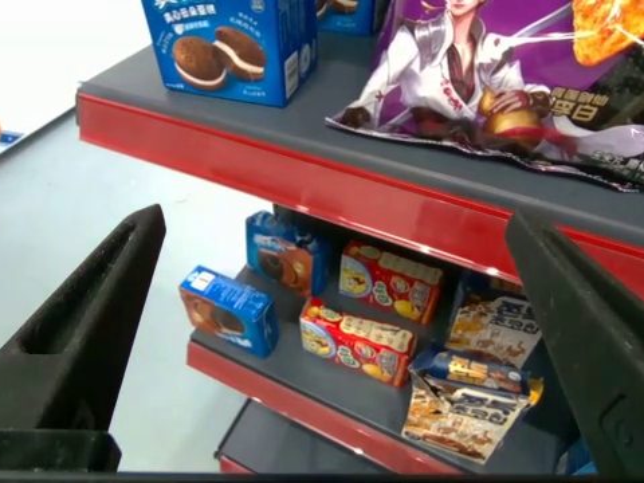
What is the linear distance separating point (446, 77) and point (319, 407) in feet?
1.44

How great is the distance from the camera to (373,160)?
29.3 centimetres

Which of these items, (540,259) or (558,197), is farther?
(558,197)

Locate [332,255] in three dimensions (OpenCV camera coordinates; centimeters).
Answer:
(1.5, 2.2, 66.1)

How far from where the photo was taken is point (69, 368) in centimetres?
7.7

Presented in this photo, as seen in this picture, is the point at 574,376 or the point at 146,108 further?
the point at 146,108

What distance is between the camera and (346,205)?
0.30m

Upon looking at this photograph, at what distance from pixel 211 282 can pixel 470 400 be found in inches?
13.70

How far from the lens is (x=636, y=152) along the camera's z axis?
25.3 cm

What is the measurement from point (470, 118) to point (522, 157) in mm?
43

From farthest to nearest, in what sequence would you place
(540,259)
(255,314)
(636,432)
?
(255,314)
(540,259)
(636,432)

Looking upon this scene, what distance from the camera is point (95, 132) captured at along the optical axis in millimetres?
371

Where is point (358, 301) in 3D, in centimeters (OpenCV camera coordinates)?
(5.5, 9.1, 66.8)

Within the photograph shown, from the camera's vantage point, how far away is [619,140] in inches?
9.88

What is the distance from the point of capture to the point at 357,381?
0.58 metres

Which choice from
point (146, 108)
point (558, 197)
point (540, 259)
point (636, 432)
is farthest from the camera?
point (146, 108)

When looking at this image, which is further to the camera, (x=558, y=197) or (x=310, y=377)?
(x=310, y=377)

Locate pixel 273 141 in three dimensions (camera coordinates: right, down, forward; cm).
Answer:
(-3.5, -7.1, 31.8)

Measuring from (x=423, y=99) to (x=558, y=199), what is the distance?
0.10m

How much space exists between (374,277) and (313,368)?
0.15m

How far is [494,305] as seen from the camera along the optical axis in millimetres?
535

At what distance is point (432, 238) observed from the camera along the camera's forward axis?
11.25 inches

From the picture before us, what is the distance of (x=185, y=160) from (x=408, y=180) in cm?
17.9
